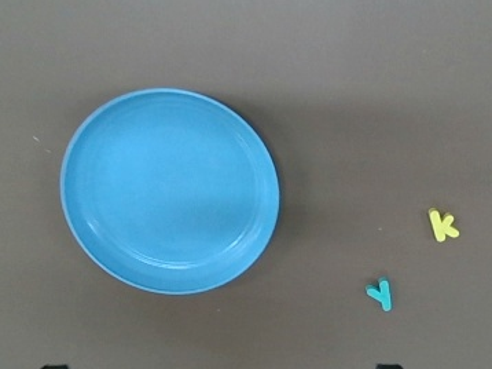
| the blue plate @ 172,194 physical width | 198 millimetres |
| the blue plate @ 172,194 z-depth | 503 millimetres |
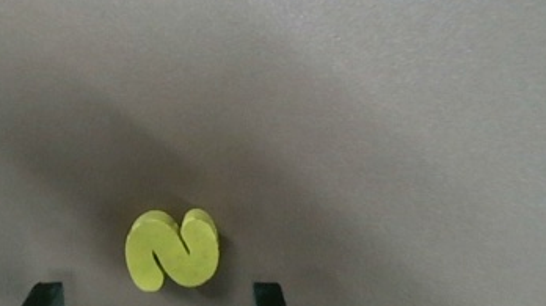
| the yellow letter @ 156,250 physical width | 16 millimetres |
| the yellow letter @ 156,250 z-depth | 160 millimetres |
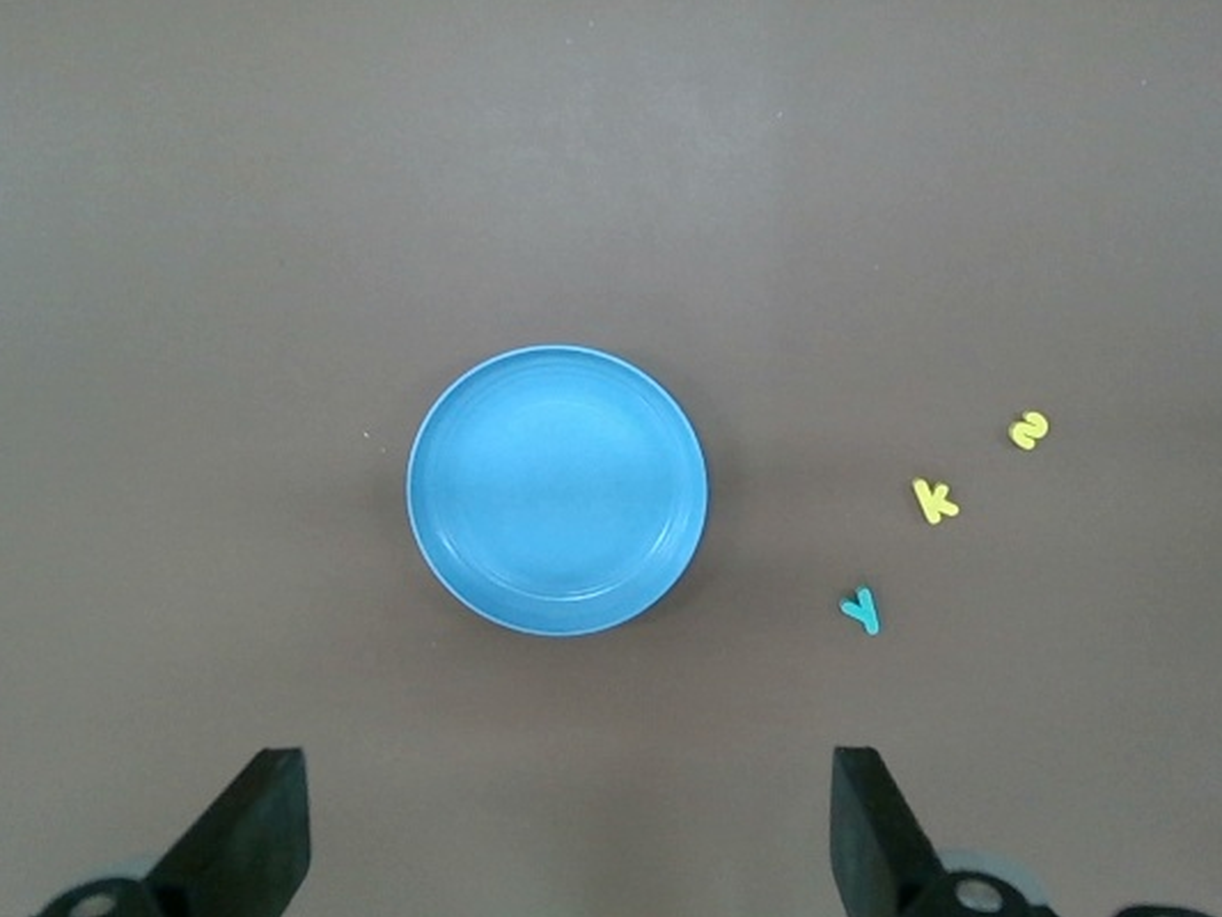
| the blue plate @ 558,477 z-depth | 604 millimetres |
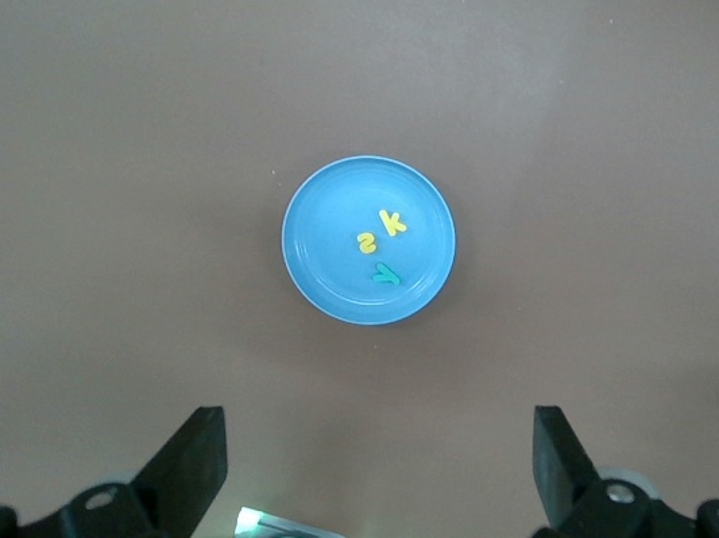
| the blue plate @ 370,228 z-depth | 613 millimetres |
